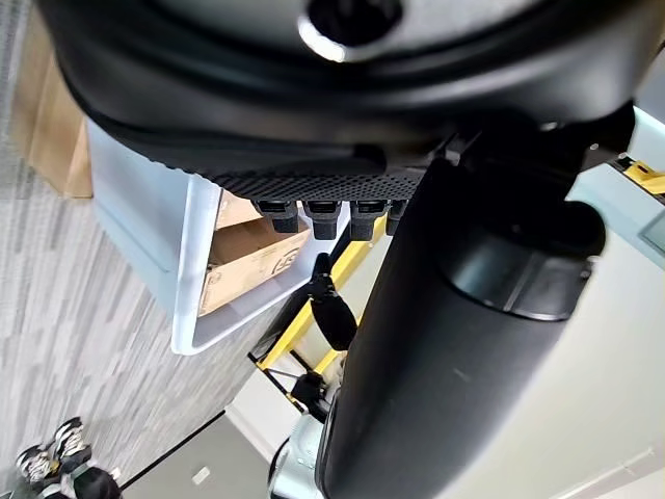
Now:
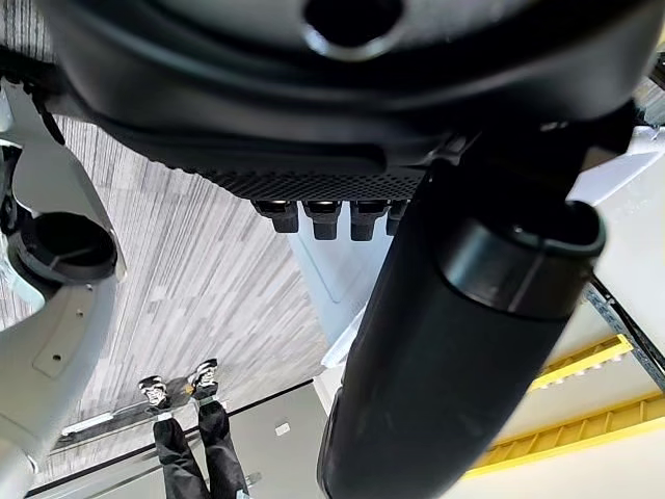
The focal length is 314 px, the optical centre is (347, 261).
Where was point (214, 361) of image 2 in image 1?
[76, 420]
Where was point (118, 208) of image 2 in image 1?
out of view
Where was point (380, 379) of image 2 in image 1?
on the gripper
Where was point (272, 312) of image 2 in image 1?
[138, 338]
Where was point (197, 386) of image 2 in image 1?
[62, 457]
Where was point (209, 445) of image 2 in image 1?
out of view
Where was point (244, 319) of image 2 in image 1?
[100, 355]
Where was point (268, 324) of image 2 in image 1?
[138, 355]
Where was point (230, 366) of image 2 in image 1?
[104, 422]
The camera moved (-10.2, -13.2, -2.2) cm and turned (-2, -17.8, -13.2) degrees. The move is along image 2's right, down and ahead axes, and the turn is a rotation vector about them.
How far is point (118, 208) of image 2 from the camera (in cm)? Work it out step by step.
Same point in image 1: out of view, so can't triangulate
Depth by eye: about 68.6 cm
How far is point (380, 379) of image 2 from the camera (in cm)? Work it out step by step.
Same point in image 1: it moves with the camera, so can't triangulate
Depth by eye: about 7.1 cm
